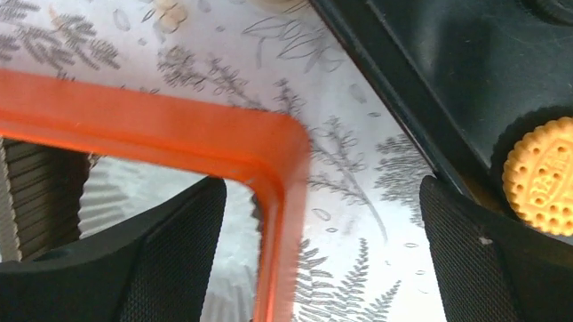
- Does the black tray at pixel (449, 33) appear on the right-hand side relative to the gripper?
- yep
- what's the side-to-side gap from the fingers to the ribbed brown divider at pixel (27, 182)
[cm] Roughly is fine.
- 12 centimetres left
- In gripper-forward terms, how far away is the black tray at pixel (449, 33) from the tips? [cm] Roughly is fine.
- 4 centimetres
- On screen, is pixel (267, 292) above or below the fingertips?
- below
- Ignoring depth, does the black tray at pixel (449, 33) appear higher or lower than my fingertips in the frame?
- higher
